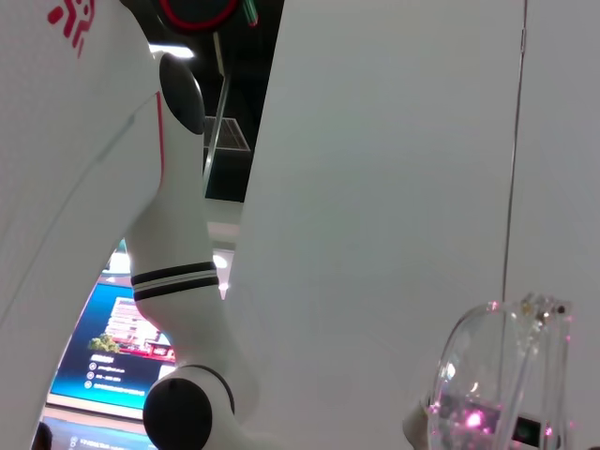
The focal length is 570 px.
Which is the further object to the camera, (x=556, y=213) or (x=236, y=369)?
(x=556, y=213)

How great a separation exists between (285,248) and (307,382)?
18.8cm

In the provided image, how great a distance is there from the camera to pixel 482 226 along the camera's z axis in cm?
78.1

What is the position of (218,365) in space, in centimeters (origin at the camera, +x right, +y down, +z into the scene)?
(-6.7, 10.7, 43.9)

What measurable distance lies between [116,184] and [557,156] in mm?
650

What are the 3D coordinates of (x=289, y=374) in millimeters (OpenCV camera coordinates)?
(-23, 200, 771)

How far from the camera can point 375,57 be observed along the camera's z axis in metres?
0.877

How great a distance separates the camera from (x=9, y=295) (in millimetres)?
245

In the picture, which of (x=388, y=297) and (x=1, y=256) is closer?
(x=1, y=256)

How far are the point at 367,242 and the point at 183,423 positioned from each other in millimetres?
460

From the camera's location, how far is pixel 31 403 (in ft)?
0.928

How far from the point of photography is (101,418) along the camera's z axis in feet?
14.724

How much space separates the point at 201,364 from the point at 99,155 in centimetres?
19.9

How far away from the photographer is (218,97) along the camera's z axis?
8.720ft

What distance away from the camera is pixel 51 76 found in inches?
9.44

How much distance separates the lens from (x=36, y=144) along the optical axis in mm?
241

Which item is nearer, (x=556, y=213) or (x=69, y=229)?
(x=69, y=229)

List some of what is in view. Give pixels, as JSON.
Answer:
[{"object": "lens", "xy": [497, 376]}]
